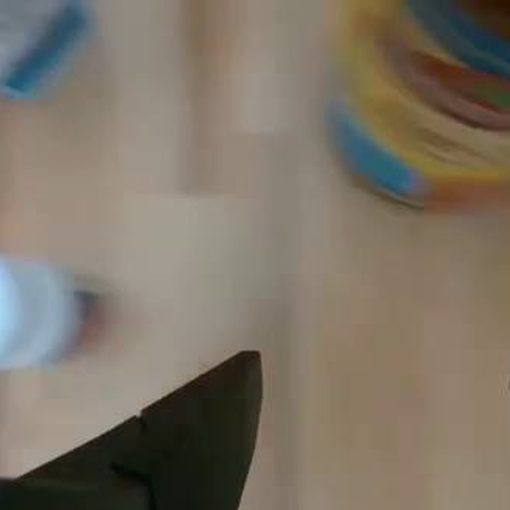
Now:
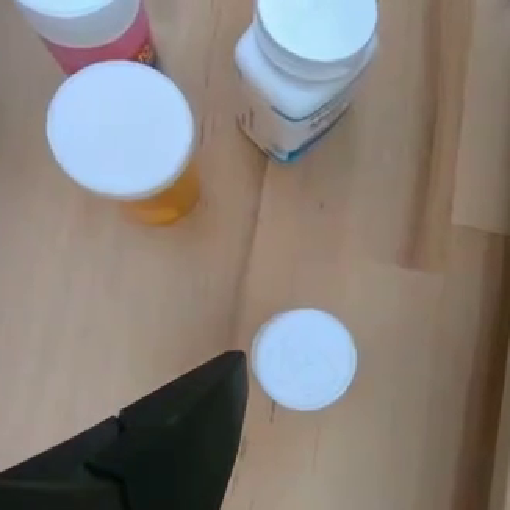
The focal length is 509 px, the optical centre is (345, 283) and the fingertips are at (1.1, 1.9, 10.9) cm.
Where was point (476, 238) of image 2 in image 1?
[275, 146]
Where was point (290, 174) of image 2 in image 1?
[36, 108]
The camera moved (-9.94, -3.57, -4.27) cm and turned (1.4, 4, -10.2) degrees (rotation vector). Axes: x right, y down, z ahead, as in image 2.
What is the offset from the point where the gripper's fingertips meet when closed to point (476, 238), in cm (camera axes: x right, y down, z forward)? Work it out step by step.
In image 1: (275, 146)
Lens distortion: small
Corrected for the turn = (275, 146) rotated by (-1.4, -4, 10.2) degrees = (264, 144)
Shift in x = 264 - 476 = -212 px
Pixels from centre = 264 - 345 = -81 px
Depth = (focal length × move right - pixels from centre × move ahead) / shift = (509 × (-9.94) - (-81) × (-4.27)) / (-212) = (-5059.46 - 345.87) / (-212) = -5405.33 / (-212) = 25.5 cm
Right of the camera = (x - centre x) × depth / focal length = (476 - 345) × 25.5 / 509 = 6.6 cm
Down from the camera = (y - centre y) × depth / focal length = (238 - 283) × 25.5 / 509 = -2.3 cm
From the fingertips = (right, down, depth) - fingertips = (6.6, -2.3, 25.5) - (1.1, 1.9, 10.9) = (5.5, -4.2, 14.6) cm
Is that point where the fingertips would close? no
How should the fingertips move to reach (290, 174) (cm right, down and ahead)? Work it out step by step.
In image 1: (36, 108)
Lens distortion: small
Corrected for the turn = (36, 108) rotated by (-1.4, -4, 10.2) degrees = (25, 58)
Shift in x = 25 - 290 = -265 px
Pixels from centre = 25 - 345 = -320 px
Depth = (focal length × move right - pixels from centre × move ahead) / shift = (509 × (-9.94) - (-320) × (-4.27)) / (-265) = (-5059.46 - 1366.4) / (-265) = -6425.86 / (-265) = 24.2 cm
Right of the camera = (x - centre x) × depth / focal length = (290 - 345) × 24.2 / 509 = -2.6 cm
Down from the camera = (y - centre y) × depth / focal length = (174 - 283) × 24.2 / 509 = -5.2 cm
From the fingertips = (right, down, depth) - fingertips = (-2.6, -5.2, 24.2) - (1.1, 1.9, 10.9) = (-3.7, -7.1, 13.3) cm
Is that point where the fingertips would close? no
